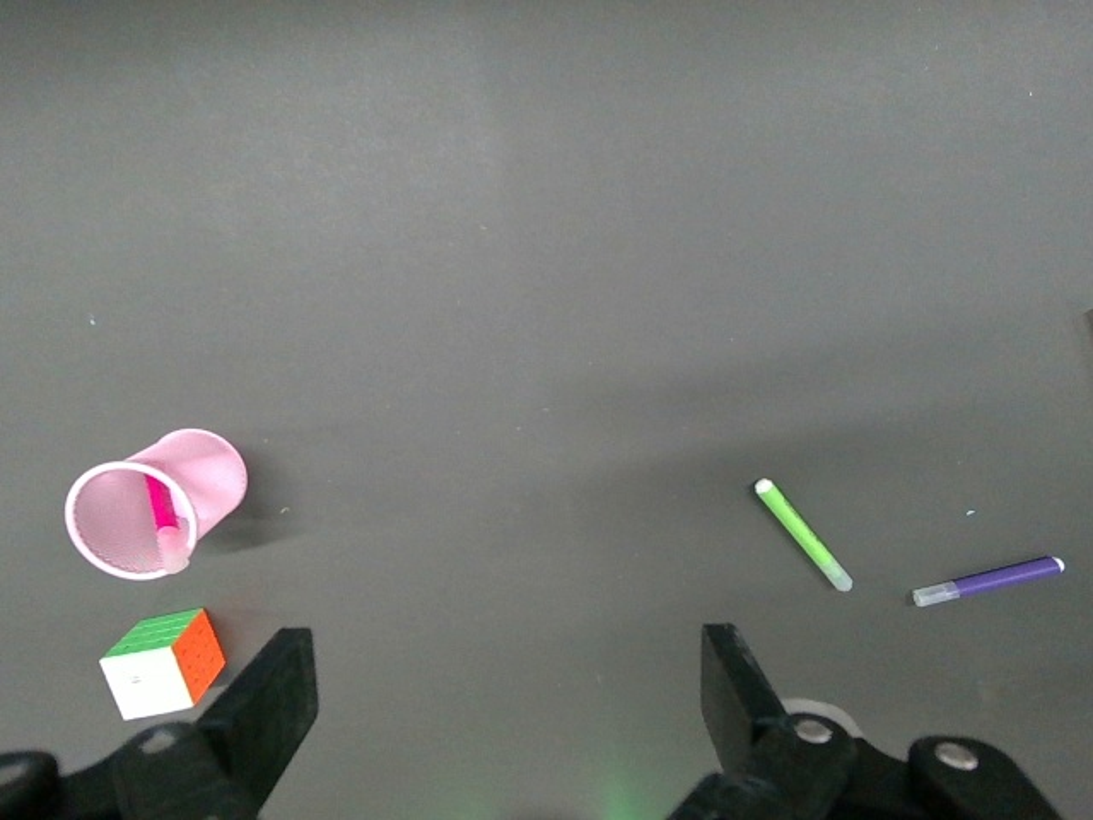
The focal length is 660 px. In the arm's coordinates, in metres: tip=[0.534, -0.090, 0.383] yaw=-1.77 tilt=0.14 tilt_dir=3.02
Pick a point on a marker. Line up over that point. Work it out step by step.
Marker: pixel (769, 494)
Where the gripper would land: (533, 387)
Offset right in the image ≈ 0.197 m
Offset up in the image ≈ -0.095 m
Image right, in the arm's axes = (cos(yaw), sin(yaw)) = (cos(-1.77), sin(-1.77)) = (-0.198, -0.980)
Image up, in the arm's axes = (-sin(yaw), cos(yaw)) = (0.980, -0.198)
Move = offset right × image right + offset up × image up = 0.197 × (-0.198, -0.980) + (-0.095) × (0.980, -0.198) = (-0.132, -0.174) m
Target = tip + move = (0.534, -0.090) + (-0.132, -0.174) = (0.402, -0.264) m
Length of the move = √((-0.132)² + (-0.174)²) = 0.218 m
Lined up already (within 0.02 m)? 0.218 ≥ 0.02, so no
